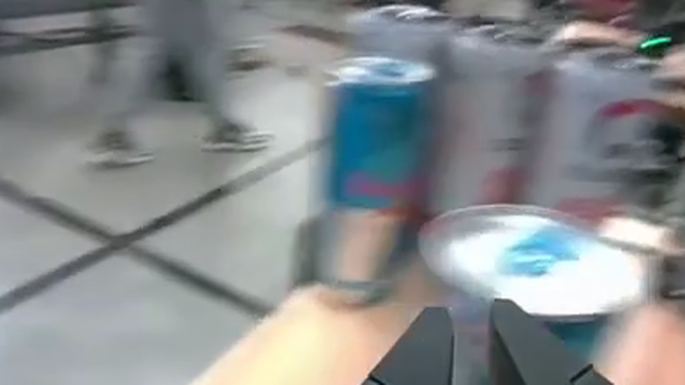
- Tell which is farther away: the spot at pixel 103,66 or the spot at pixel 445,161.
- The spot at pixel 103,66
- For the log: distance between the spot at pixel 262,378 and the spot at pixel 634,6, in feet?
- Roughly 6.6 feet
- So which is further, the spot at pixel 634,6 or the spot at pixel 262,378?
- The spot at pixel 634,6
- Please report the distance between the lens and the spot at pixel 309,332. (Unit: feet)
- Roughly 1.0 feet
- what is distance of the spot at pixel 244,184 to the camera
(Unit: feet)
- Roughly 8.6 feet
- What's the range from the camera to the spot at pixel 45,78, in feet?
- Roughly 11.6 feet
